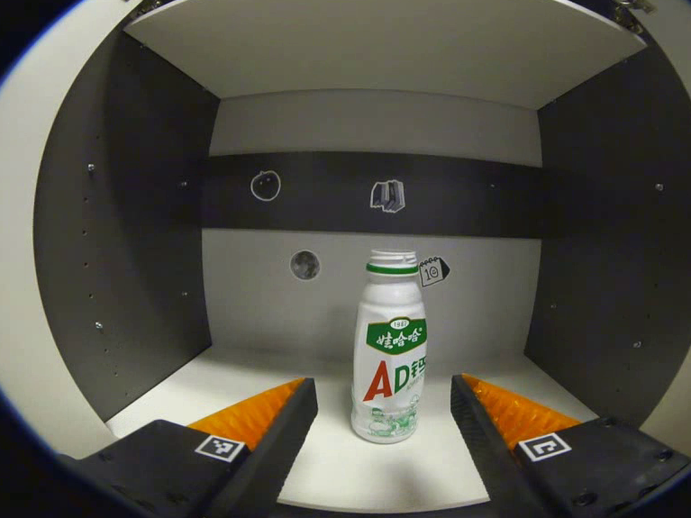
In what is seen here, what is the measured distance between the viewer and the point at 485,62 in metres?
0.231

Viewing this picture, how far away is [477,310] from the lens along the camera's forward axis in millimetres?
386

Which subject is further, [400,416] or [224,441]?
[400,416]

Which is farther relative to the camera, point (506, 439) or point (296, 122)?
point (296, 122)

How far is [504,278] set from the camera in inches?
14.80

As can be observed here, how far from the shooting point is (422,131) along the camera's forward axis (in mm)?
356

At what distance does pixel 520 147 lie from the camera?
34.6 cm

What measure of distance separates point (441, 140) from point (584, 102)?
21.5 cm

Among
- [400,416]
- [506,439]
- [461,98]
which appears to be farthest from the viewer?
[461,98]

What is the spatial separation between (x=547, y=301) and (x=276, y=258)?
15.54 inches

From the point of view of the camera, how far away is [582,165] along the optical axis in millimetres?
243

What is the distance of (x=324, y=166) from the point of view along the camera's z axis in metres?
0.371

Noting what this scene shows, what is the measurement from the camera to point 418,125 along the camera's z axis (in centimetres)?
35.5

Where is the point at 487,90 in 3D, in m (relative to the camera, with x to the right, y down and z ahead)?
(0.191, -0.268, 0.301)

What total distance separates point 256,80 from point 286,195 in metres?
0.198

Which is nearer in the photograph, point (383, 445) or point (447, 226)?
point (383, 445)

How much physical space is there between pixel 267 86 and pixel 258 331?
41.0 centimetres

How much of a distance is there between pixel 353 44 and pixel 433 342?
1.502 ft

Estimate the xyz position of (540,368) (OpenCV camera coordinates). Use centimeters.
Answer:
(28.2, 19.4, 33.0)

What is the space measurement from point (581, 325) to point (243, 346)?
0.477 metres

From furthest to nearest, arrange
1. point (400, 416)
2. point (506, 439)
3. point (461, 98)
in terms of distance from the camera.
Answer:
point (461, 98)
point (400, 416)
point (506, 439)

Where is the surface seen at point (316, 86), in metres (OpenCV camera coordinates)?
(-0.051, -0.279, 0.346)

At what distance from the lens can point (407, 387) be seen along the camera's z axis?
0.703 feet
